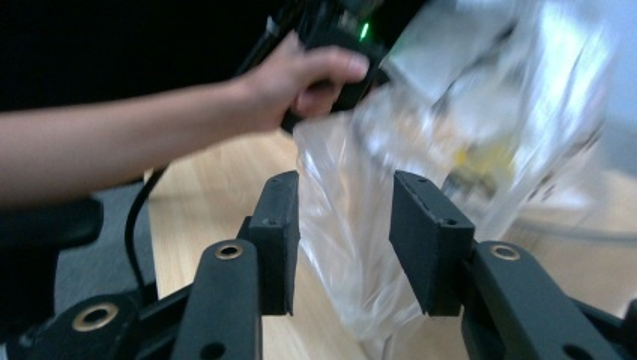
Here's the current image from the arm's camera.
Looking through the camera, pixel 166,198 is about 387 millimetres away.
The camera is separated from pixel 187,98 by 290 millimetres.
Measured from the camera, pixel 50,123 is 280 millimetres away.
